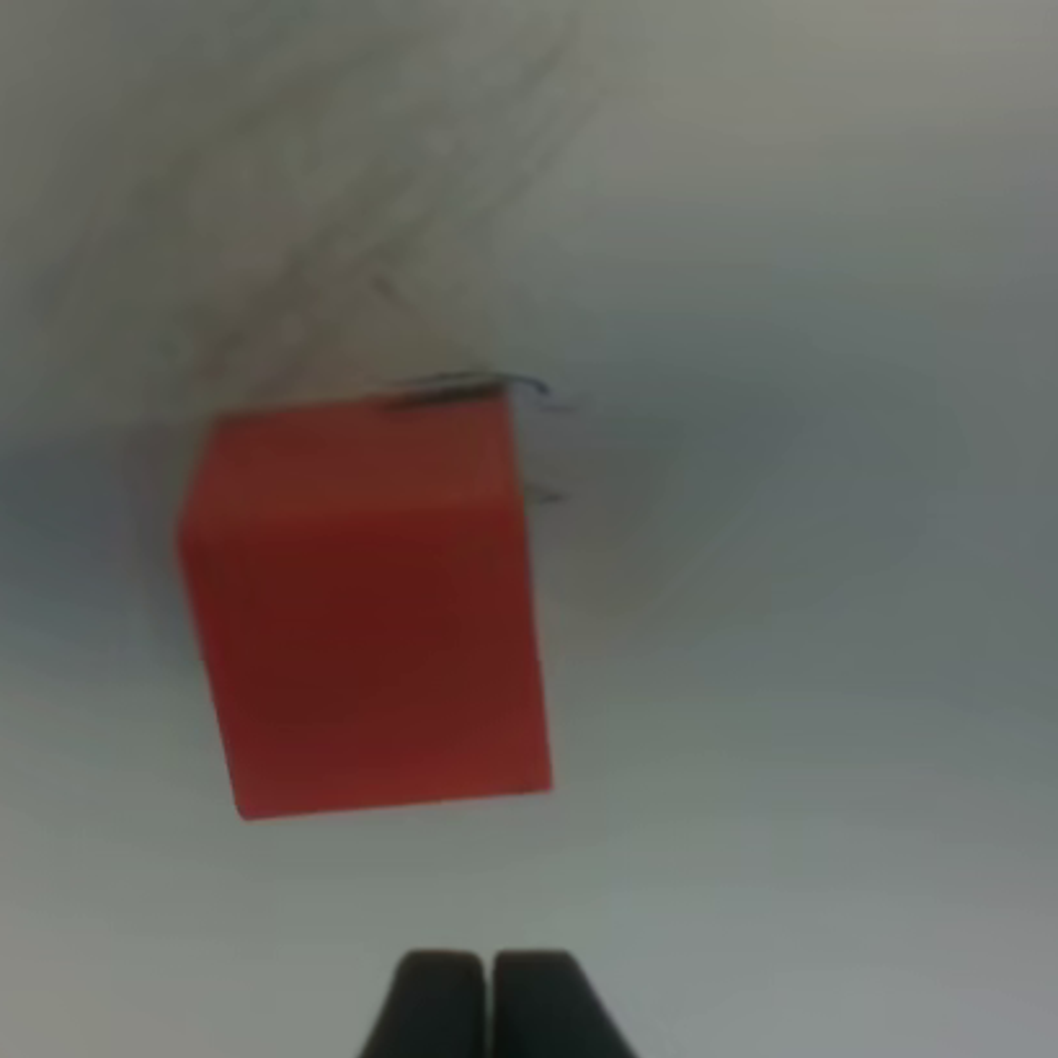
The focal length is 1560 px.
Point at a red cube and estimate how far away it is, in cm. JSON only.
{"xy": [352, 535], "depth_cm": 17.7}
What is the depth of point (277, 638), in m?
0.183
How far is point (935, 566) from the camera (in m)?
0.226
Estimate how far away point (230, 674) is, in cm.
18.5
